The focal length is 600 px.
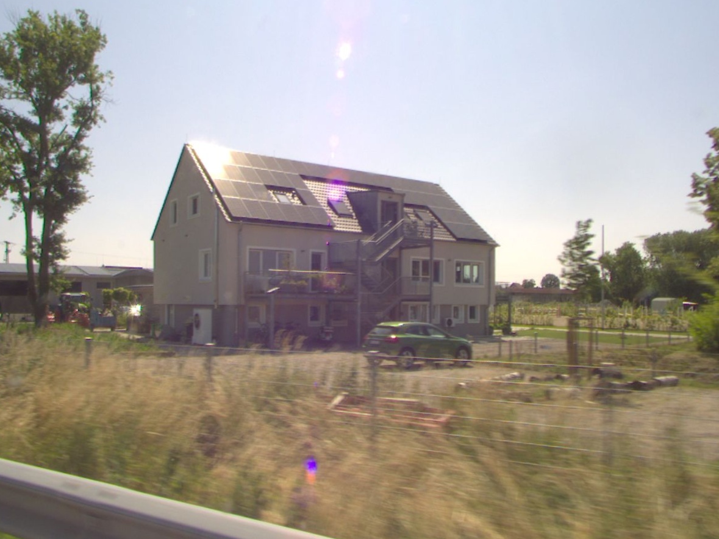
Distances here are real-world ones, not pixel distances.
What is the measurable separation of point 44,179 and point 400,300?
67.6ft

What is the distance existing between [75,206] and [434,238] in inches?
835

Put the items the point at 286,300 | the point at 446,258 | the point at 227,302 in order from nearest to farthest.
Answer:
the point at 227,302 < the point at 286,300 < the point at 446,258

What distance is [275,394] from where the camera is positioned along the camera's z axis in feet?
27.3

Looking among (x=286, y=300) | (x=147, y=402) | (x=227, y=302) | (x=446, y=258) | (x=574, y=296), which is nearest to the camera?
(x=147, y=402)

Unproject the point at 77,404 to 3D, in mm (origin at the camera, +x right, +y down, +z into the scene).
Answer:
(-3102, 1427, 6334)

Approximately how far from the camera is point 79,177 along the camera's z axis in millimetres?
33241

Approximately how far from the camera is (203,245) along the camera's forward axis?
3094 centimetres

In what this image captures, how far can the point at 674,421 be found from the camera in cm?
1201

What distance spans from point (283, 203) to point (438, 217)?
12.1 metres

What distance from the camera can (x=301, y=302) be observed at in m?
31.1

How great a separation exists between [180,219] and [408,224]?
12.9 meters

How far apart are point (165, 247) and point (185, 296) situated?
441 centimetres

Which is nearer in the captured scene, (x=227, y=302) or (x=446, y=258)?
(x=227, y=302)

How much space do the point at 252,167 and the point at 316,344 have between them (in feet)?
34.6

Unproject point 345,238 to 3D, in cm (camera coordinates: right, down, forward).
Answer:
(-79, -162, 3300)

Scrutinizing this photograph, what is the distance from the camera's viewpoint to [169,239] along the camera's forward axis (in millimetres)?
35140

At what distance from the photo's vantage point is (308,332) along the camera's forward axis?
3166 centimetres

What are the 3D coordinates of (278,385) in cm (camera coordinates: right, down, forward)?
(-119, 162, 866)

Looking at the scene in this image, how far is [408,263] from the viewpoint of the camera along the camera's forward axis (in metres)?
35.8

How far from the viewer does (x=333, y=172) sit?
38.4m

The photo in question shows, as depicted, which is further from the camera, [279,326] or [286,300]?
[286,300]

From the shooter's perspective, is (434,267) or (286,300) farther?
(434,267)
